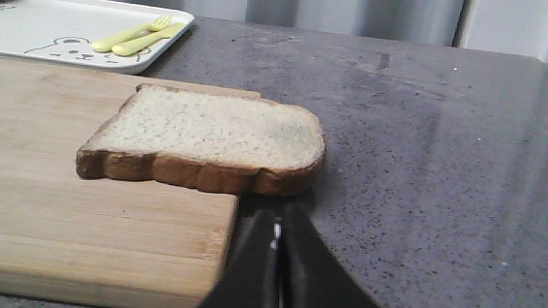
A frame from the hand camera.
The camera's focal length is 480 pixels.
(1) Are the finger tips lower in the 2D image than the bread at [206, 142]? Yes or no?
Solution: yes
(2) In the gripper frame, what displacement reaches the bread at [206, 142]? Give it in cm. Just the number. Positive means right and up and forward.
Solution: -4.6, -4.6, 16.3
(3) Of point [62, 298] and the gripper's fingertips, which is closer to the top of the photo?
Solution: the gripper's fingertips
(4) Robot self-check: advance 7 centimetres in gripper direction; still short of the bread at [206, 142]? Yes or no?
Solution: yes
